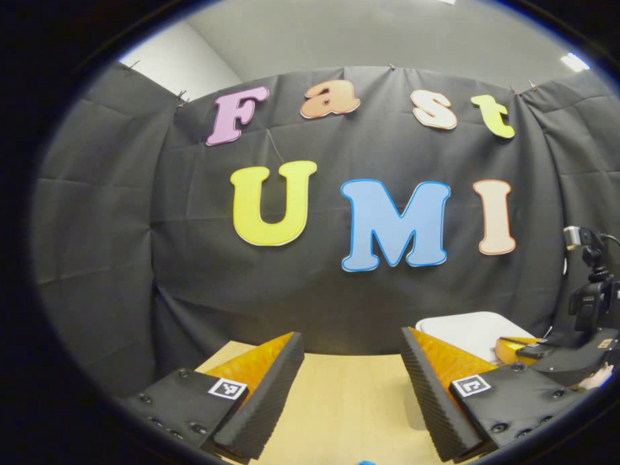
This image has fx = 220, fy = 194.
Check whether the distance from the camera to pixel (504, 292) is below 1 metre.
yes

Tell me the distance from the camera to pixel (414, 105).
0.653 metres

Between pixel (226, 255) and pixel (233, 283), what's the distance?
0.117 metres

I'd like the distance from the camera to pixel (233, 283).
0.741 metres

